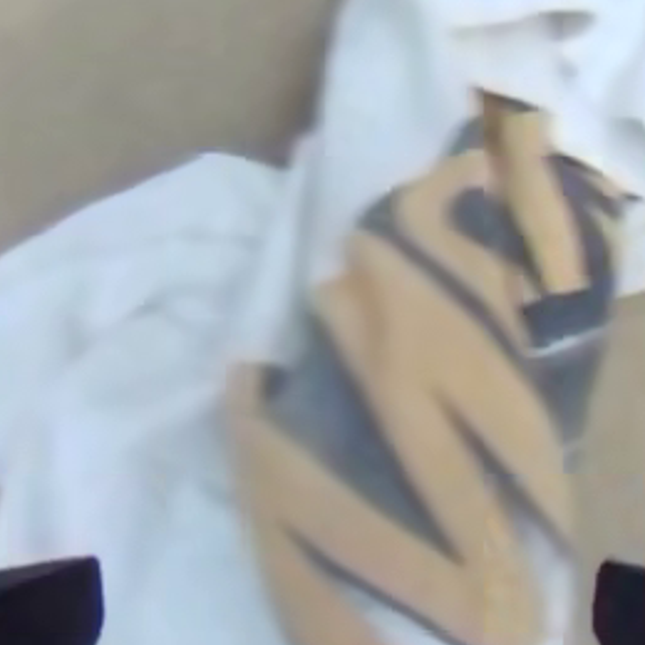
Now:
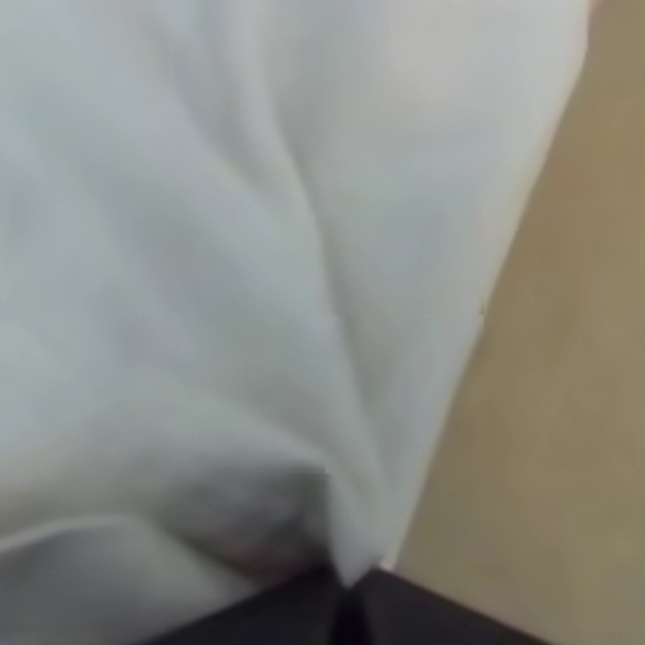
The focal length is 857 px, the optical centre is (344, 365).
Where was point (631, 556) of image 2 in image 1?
out of view
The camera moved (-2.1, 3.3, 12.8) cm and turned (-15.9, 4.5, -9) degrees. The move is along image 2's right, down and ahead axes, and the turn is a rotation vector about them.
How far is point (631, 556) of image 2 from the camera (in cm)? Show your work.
Same point in image 1: out of view, so can't triangulate
Depth by eye: about 21.3 cm
